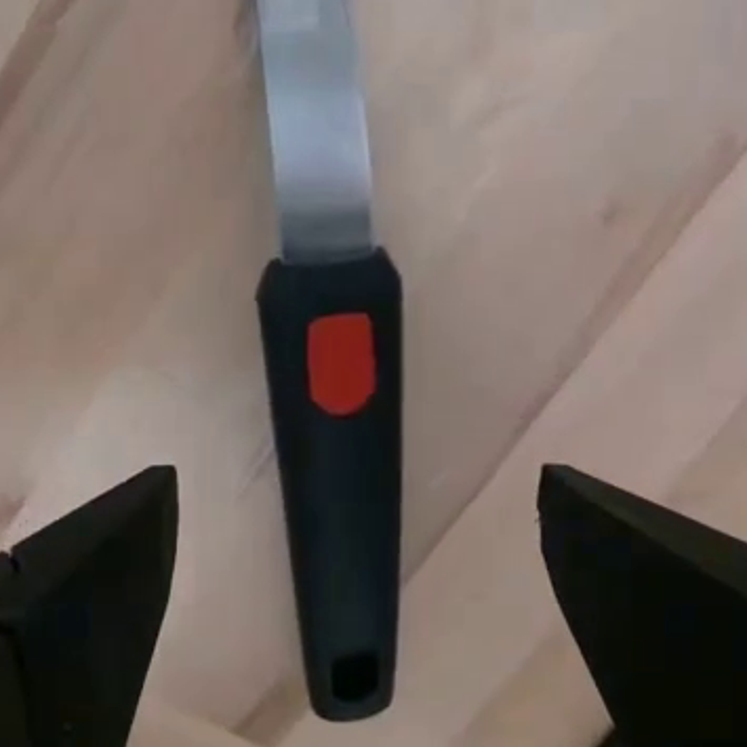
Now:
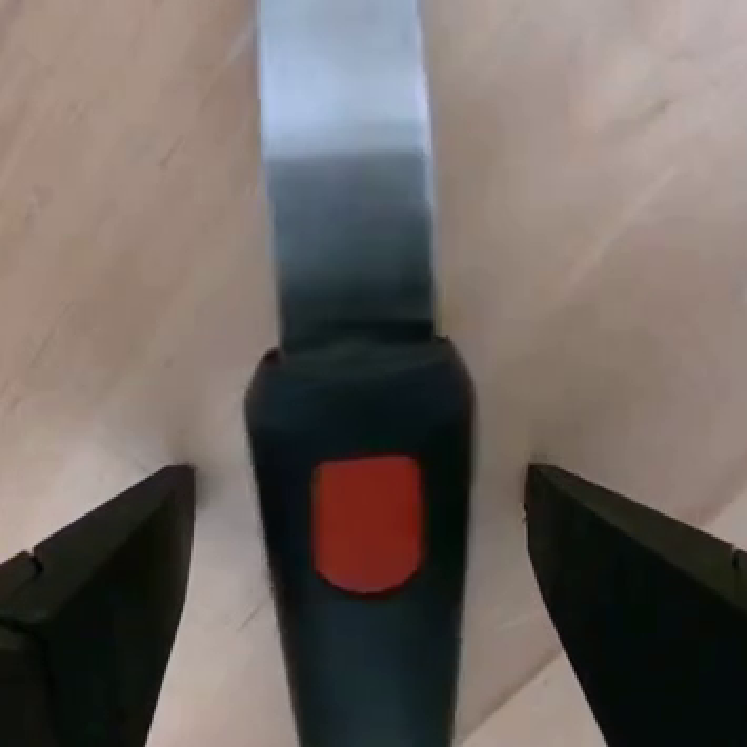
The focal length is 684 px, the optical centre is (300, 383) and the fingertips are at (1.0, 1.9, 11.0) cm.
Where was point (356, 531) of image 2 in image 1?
[340, 366]
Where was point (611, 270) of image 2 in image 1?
[473, 221]
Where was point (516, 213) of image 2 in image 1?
[413, 184]
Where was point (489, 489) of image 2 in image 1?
[411, 356]
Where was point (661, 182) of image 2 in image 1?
[500, 158]
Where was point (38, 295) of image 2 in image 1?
[93, 251]
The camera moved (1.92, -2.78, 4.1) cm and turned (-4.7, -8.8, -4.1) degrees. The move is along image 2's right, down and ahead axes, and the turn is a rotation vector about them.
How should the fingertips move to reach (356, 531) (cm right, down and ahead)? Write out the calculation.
Match in image 1: (340, 366)
Lens distortion: small
Corrected for the turn = (340, 366) rotated by (4.7, 8.8, 4.1) degrees = (451, 315)
Parallax in y = 315 − 531 = -216 px
Pixels from centre = 315 − 383 = -68 px
Depth = (focal length × move down − pixels from centre × move ahead) / parallax = (684 × (-2.78) − (-68) × 4.1) / (-216) = (-1901.52 − (-278.8)) / (-216) = -1622.72 / (-216) = 7.5 cm
Right of the camera = (x − centre x) × depth / focal length = (356 − 300) × 7.5 / 684 = 0.6 cm
Down from the camera = (y − centre y) × depth / focal length = (531 − 383) × 7.5 / 684 = 1.6 cm
Offset = (right, down, depth) − fingertips = (0.6, 1.6, 7.5) − (1.0, 1.9, 11.0) = (-0.4, -0.3, -3.5) cm
Between the fingers? maybe
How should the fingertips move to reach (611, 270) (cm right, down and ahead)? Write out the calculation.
Match in image 1: (473, 221)
Lens distortion: small
Corrected for the turn = (473, 221) rotated by (4.7, 8.8, 4.1) degrees = (610, 167)
Parallax in y = 167 − 270 = -103 px
Pixels from centre = 167 − 383 = -216 px
Depth = (focal length × move down − pixels from centre × move ahead) / parallax = (684 × (-2.78) − (-216) × 4.1) / (-103) = (-1901.52 − (-885.6)) / (-103) = -1015.92 / (-103) = 9.9 cm
Right of the camera = (x − centre x) × depth / focal length = (611 − 300) × 9.9 / 684 = 4.5 cm
Down from the camera = (y − centre y) × depth / focal length = (270 − 383) × 9.9 / 684 = -1.6 cm
Offset = (right, down, depth) − fingertips = (4.5, -1.6, 9.9) − (1.0, 1.9, 11.0) = (3.5, -3.5, -1.1) cm
Between the fingers? no
